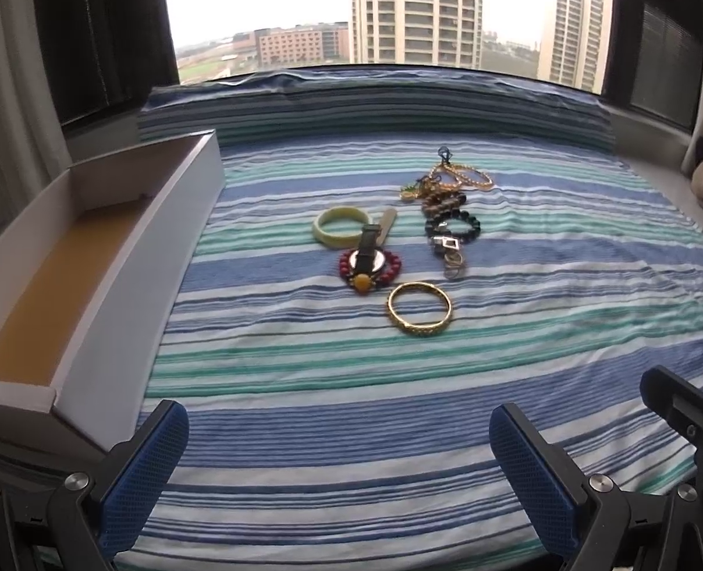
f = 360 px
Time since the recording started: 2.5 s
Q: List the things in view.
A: In view are an open box, several bracelets and bangles, a watch, a striped cloth, a window with buildings outside, and the gripper's fingers.
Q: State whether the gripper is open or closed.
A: The gripper is open.
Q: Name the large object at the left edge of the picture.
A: An open white box
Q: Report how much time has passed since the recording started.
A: 2.5 seconds have passed since the recording started.
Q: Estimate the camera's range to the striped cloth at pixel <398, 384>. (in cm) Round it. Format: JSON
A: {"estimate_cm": 29}
